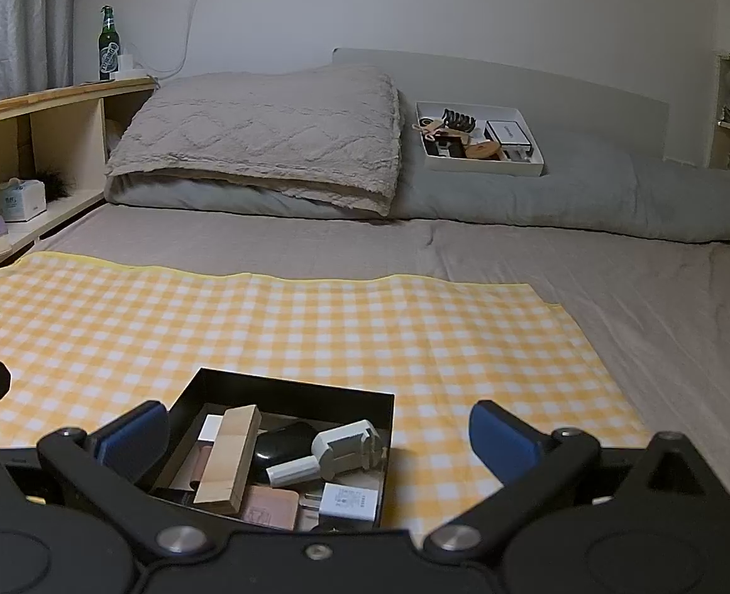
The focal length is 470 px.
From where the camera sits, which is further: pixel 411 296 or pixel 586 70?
pixel 586 70

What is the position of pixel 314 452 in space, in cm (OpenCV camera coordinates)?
(-4.4, 14.0, 40.7)

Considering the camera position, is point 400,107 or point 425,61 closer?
point 400,107

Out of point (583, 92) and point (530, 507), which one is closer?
point (530, 507)

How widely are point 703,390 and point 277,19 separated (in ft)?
4.56

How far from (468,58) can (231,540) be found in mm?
1455

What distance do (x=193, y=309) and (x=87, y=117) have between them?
72.0cm

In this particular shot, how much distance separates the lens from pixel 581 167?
3.778 ft

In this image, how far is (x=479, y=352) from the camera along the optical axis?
24.70 inches

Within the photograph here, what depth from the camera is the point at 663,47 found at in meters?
1.21

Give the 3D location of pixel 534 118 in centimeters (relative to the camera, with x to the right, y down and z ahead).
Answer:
(53.7, -54.9, 132.3)

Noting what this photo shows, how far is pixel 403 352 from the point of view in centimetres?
62.1

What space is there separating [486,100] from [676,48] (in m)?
0.79

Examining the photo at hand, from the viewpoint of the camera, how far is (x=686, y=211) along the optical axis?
1096mm

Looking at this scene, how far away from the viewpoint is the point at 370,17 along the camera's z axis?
1214 millimetres

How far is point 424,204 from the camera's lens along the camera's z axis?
1108 mm

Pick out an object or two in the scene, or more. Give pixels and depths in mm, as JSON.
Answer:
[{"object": "green bottle", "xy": [108, 43], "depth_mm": 1149}, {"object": "yellow checked cloth", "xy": [249, 317], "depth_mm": 681}, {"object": "wooden block", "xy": [230, 459], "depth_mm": 371}, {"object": "black open box", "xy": [287, 386], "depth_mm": 446}, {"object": "white plug adapter", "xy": [337, 449], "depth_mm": 406}]

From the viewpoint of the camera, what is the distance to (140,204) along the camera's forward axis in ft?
3.44
